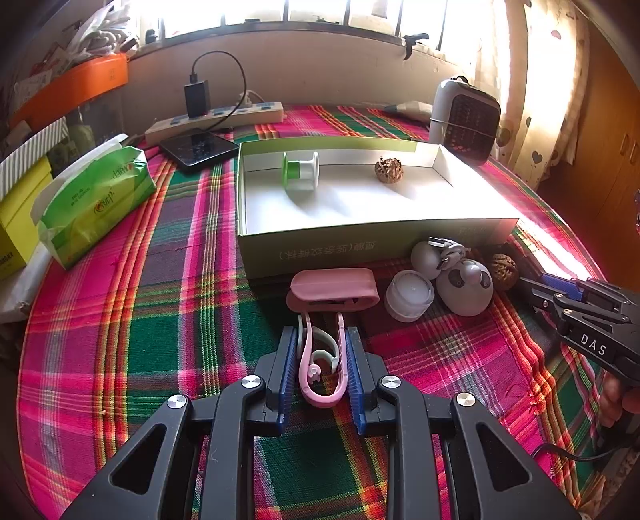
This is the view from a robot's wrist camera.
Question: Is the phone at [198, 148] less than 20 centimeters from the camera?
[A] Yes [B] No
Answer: [B] No

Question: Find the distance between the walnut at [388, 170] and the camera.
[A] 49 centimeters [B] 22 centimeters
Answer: [B] 22 centimeters

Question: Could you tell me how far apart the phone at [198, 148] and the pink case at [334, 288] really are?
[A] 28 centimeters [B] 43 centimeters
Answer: [A] 28 centimeters

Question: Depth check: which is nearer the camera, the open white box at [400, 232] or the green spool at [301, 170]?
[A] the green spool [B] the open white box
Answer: [B] the open white box

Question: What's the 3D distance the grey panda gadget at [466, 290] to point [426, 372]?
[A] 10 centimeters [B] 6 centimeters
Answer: [B] 6 centimeters

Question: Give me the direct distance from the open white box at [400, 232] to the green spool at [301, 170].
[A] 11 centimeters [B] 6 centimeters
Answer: [A] 11 centimeters

